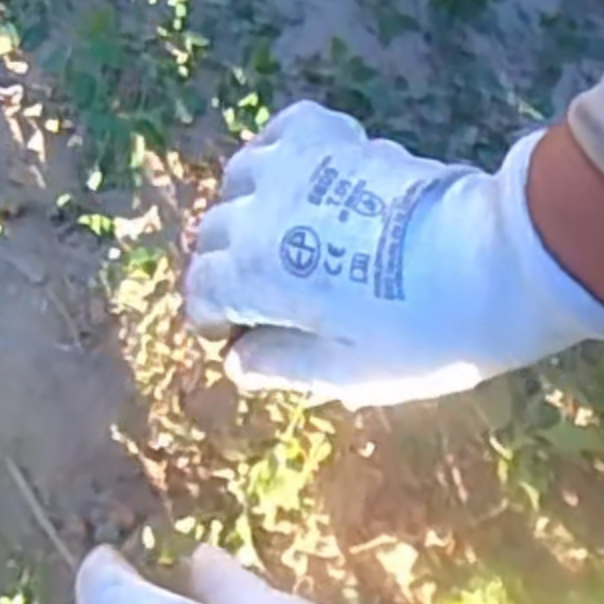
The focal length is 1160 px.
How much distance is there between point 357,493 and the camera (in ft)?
1.534

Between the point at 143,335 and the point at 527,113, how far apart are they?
0.647ft

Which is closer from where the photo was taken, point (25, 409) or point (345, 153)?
point (345, 153)

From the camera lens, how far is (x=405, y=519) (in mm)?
468

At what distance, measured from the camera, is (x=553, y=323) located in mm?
355

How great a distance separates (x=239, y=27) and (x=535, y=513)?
0.766 feet

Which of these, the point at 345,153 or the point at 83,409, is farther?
the point at 83,409

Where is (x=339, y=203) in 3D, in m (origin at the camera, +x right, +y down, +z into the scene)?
(0.012, -0.032, 0.380)

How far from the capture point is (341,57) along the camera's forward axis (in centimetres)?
49.6

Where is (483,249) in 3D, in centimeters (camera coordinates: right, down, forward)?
(5.4, -1.6, 35.7)

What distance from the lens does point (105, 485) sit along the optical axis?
0.457 meters

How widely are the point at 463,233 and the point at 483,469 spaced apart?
0.140 meters

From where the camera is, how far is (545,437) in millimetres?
480

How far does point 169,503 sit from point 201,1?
0.214 metres

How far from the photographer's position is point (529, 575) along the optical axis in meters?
0.470

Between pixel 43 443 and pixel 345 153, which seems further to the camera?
pixel 43 443

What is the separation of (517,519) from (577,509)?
0.025m

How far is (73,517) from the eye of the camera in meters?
0.451

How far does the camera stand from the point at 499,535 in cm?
47.1

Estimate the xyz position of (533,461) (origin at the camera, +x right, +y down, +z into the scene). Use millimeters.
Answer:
(89, 61, 478)

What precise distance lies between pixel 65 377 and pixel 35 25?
0.521ft
